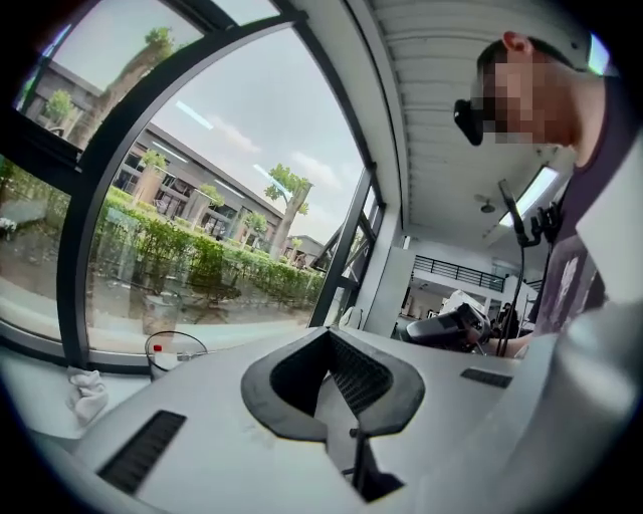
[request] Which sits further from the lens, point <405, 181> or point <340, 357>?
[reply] point <405, 181>
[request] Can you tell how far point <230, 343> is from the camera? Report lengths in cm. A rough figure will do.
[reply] roughly 73 centimetres
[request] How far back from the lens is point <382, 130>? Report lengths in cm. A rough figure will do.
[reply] roughly 106 centimetres
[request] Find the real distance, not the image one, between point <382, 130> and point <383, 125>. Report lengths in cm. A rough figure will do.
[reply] roughly 5 centimetres
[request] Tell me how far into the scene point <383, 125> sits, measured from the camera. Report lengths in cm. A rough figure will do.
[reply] roughly 102 centimetres
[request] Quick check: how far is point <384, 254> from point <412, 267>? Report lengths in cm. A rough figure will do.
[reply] roughly 40 centimetres
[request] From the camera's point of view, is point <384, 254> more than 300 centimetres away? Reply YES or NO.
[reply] NO
